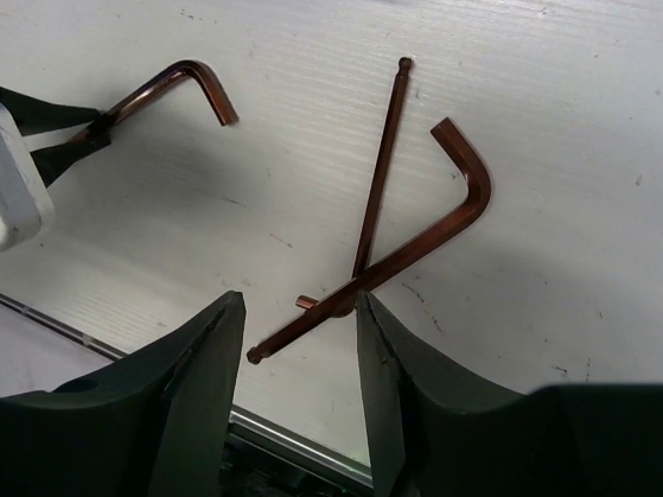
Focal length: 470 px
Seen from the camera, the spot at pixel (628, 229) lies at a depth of 20.5 cm.
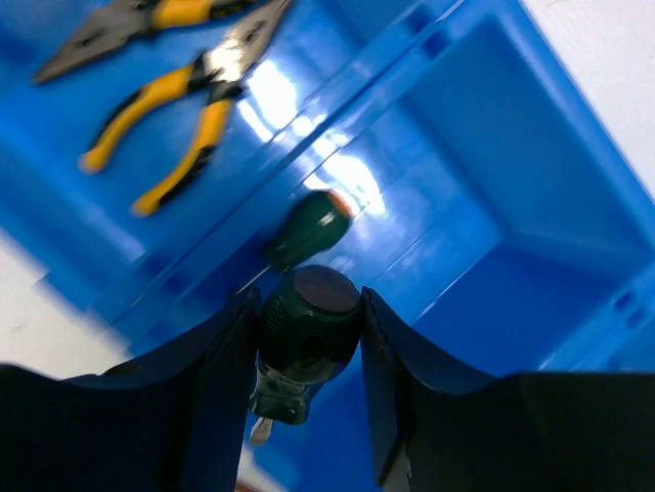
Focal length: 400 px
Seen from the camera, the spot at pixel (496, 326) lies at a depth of 22.2 cm.
